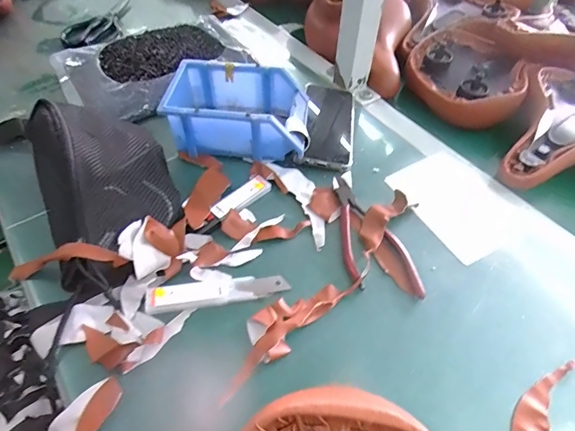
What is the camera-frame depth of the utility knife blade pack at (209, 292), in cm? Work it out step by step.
Edges: (145, 301), (288, 283)
Physical size across the view ≈ 14.5 cm
Size in the image = √((288 − 145)² + (301 − 283)²) = 144 px
Focal length ≈ 400 px
Distance = focal length × physical size / size in the image = 400 × 14.5 / 144 = 40.3 cm
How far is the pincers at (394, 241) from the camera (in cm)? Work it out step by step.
Edges: (334, 187), (425, 291)
Physical size across the view ≈ 15.5 cm
Size in the image = √((425 − 334)² + (291 − 187)²) = 138 px
Distance = focal length × physical size / size in the image = 400 × 15.5 / 138 = 44.9 cm
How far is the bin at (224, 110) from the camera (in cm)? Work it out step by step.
Edges: (157, 107), (307, 117)
Physical size across the view ≈ 20.5 cm
Size in the image = √((307 − 157)² + (117 − 107)²) = 150 px
Distance = focal length × physical size / size in the image = 400 × 20.5 / 150 = 54.7 cm
